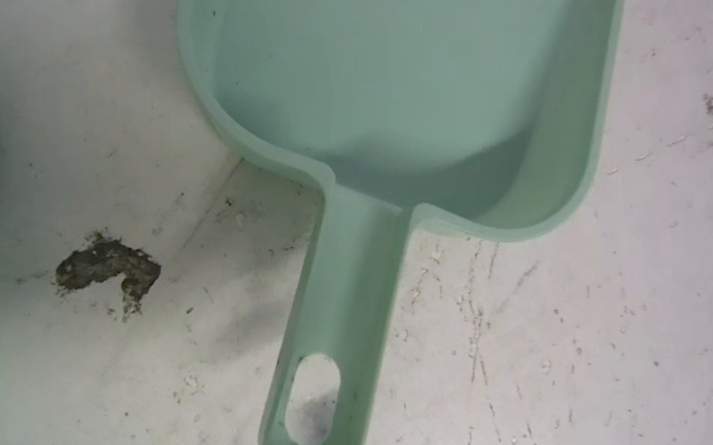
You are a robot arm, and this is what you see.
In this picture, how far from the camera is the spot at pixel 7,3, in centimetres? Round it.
approx. 15 centimetres
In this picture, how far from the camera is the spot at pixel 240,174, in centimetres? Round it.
approx. 17 centimetres
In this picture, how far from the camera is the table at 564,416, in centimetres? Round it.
approx. 20 centimetres
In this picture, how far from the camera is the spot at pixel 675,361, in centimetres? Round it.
approx. 21 centimetres
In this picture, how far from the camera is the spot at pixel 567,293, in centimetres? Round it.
approx. 20 centimetres
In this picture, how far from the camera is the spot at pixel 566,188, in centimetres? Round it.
approx. 18 centimetres
